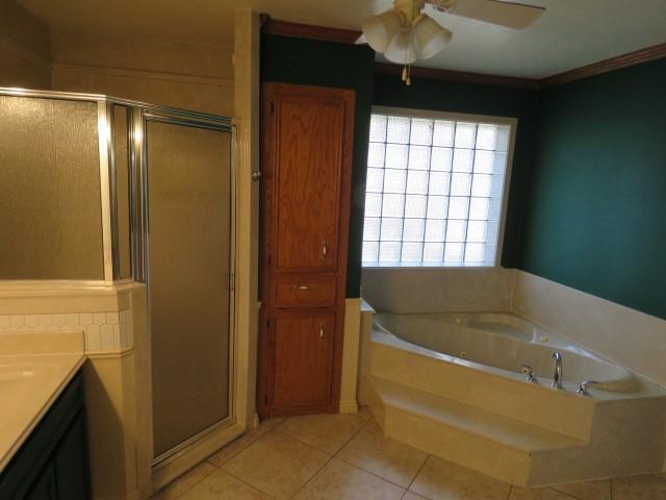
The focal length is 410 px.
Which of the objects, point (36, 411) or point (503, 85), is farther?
point (503, 85)

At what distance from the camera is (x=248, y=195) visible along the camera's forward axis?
2.20 meters

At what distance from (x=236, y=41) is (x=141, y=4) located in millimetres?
504

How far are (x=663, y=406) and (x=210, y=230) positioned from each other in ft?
8.57

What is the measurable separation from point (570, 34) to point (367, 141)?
4.07ft

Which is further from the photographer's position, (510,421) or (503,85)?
(503,85)

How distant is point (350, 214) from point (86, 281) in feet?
4.67

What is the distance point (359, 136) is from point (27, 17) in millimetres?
1960

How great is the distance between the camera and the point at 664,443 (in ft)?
7.42

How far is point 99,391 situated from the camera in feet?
5.68

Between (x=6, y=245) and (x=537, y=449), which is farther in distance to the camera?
(x=537, y=449)

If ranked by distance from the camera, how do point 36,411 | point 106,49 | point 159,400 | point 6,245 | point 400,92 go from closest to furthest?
point 36,411, point 6,245, point 159,400, point 106,49, point 400,92

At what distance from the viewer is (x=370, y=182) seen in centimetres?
331

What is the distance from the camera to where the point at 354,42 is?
2.31 metres

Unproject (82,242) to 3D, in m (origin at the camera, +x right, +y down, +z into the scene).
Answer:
(-1.01, -0.03, 1.65)

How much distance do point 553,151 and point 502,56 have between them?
3.07 feet

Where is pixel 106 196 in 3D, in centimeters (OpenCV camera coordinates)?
(-91, -21, 163)

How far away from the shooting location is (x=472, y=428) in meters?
2.24

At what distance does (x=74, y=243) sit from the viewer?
165 cm

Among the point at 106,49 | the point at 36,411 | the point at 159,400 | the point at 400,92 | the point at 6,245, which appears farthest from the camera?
the point at 400,92

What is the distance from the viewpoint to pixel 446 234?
354 cm

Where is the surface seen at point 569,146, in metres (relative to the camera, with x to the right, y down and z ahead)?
(1.77, -0.77, 3.04)

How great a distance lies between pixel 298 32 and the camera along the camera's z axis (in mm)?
2252
